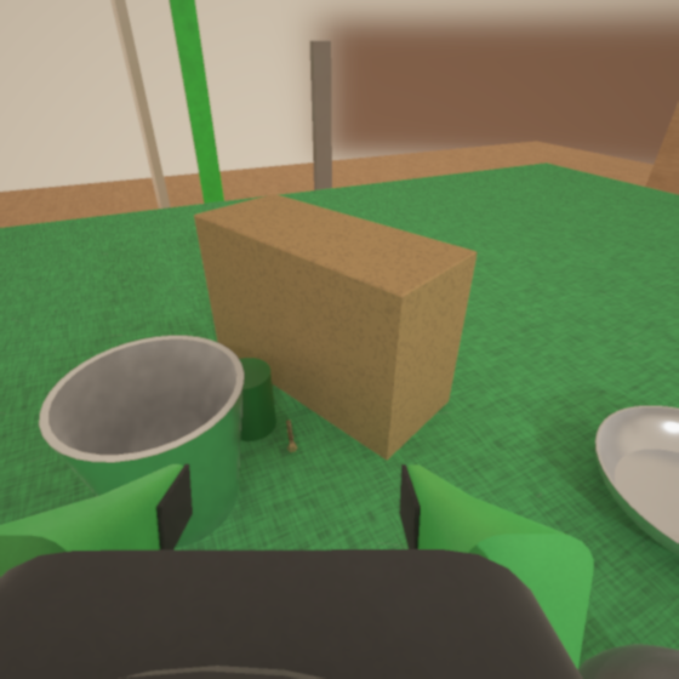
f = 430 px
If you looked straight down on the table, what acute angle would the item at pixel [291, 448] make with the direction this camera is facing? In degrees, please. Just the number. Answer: 12
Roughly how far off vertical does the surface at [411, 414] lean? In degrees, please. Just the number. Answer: 0
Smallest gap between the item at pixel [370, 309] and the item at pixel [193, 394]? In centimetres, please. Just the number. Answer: 5
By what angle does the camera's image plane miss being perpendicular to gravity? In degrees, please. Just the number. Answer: 56
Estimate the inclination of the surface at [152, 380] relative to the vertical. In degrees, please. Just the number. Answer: 9
